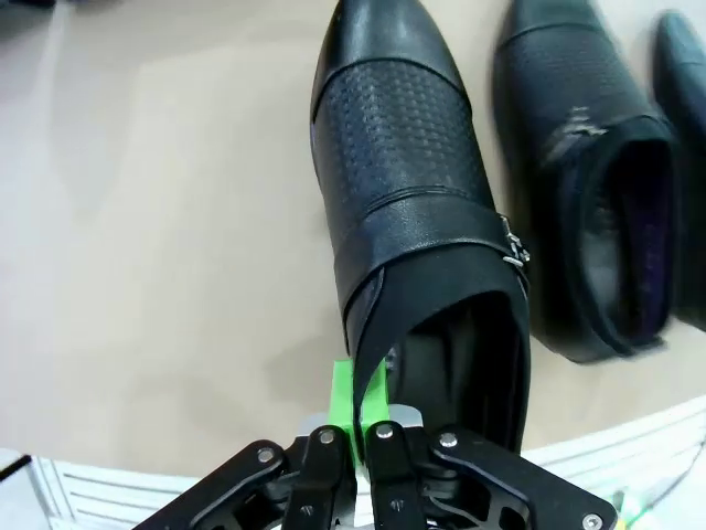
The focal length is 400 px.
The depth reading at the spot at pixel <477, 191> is 14.2 cm.
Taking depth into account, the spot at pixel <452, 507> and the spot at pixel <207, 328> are 19.7 cm apart.
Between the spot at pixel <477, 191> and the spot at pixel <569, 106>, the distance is 9.2 cm.
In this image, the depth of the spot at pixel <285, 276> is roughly 24.1 cm.
